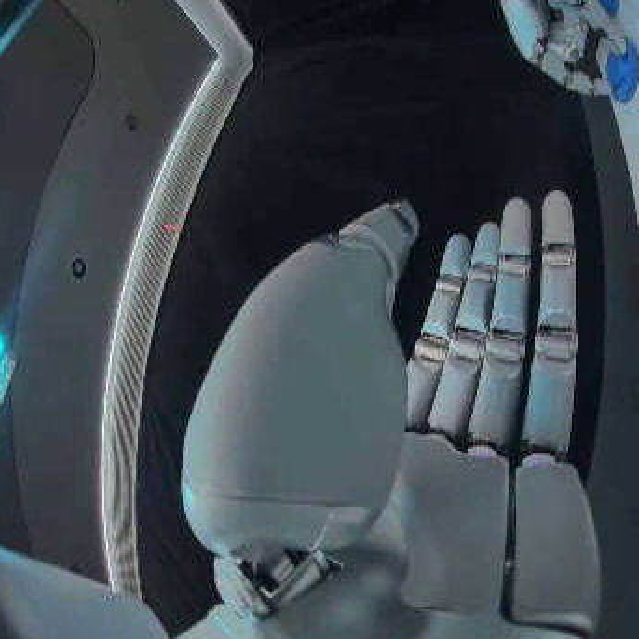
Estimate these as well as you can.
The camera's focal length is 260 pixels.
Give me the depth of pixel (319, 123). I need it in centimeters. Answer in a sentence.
Seen from the camera, pixel (319, 123) lies at a depth of 85.2 centimeters.
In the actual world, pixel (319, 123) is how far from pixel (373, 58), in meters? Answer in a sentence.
Taking depth into account, pixel (319, 123) and pixel (373, 58) are 0.332 meters apart.
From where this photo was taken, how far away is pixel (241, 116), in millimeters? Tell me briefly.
Pixel (241, 116) appears at a camera distance of 1222 millimeters.
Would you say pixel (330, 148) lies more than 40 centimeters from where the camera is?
Yep
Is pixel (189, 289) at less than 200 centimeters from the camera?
Yep
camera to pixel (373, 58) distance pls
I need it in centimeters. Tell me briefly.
Pixel (373, 58) has a depth from the camera of 78.6 centimeters.
